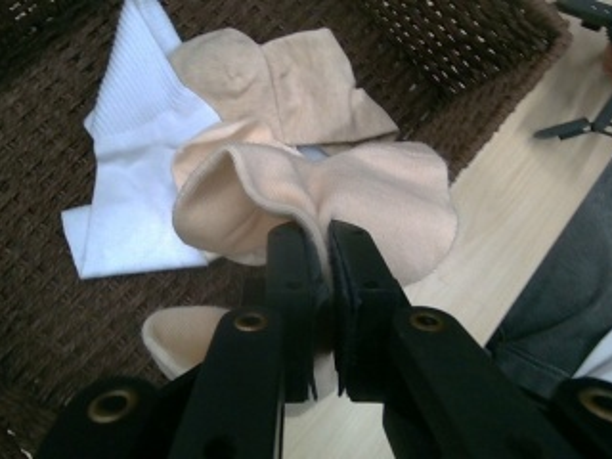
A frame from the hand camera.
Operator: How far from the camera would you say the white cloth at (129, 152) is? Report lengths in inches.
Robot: 10.7 in
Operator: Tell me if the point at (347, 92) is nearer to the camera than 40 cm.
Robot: yes
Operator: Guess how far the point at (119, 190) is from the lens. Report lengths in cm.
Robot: 27.2 cm
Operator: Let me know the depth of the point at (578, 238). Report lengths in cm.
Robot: 48.4 cm
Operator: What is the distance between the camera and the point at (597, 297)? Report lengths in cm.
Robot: 48.5 cm
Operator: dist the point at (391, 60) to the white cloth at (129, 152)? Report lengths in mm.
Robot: 228 mm
